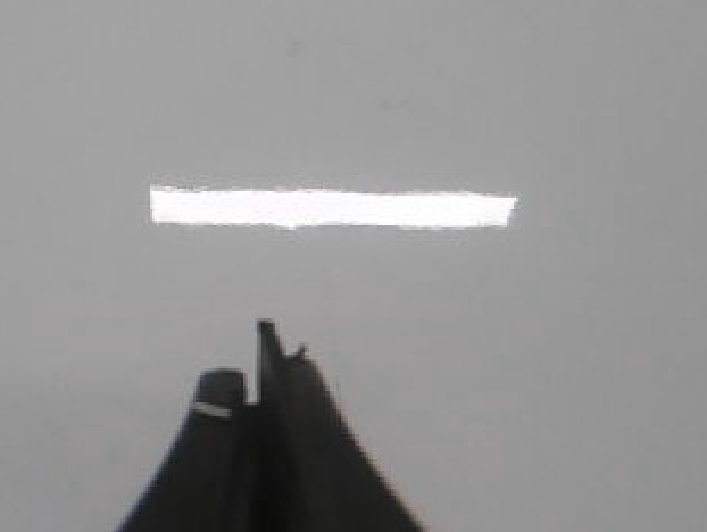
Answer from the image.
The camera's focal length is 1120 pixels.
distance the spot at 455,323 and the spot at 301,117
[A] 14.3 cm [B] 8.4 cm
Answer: B
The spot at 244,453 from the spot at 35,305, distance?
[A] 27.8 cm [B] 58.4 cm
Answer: A
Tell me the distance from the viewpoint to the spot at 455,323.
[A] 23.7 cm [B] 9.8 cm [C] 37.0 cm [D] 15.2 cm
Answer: C
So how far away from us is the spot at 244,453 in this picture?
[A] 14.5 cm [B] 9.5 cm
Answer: B
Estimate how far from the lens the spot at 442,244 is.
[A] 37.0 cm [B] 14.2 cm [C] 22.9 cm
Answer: A
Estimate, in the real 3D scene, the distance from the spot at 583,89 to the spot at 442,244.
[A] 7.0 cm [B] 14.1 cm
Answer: A
